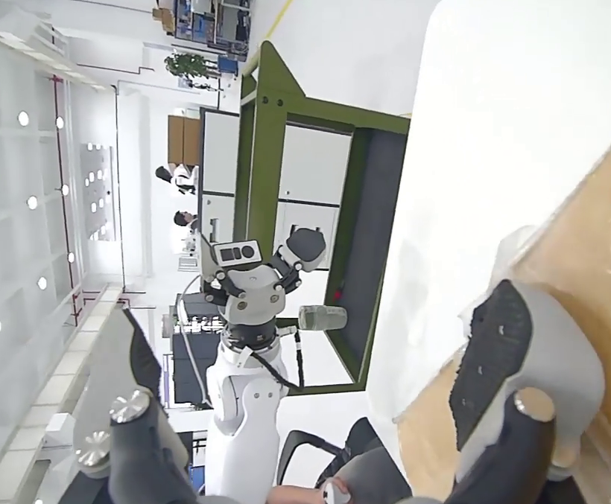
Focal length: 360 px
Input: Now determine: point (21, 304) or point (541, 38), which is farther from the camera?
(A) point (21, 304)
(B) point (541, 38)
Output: A
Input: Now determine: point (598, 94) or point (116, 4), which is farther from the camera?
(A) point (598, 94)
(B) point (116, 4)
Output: B
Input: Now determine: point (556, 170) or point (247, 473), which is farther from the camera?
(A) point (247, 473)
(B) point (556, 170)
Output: A
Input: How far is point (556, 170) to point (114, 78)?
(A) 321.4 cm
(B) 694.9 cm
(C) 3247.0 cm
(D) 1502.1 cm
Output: B
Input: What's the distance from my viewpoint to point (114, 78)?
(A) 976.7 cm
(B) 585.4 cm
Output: B
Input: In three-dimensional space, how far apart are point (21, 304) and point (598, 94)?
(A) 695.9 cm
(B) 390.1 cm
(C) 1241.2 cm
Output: A
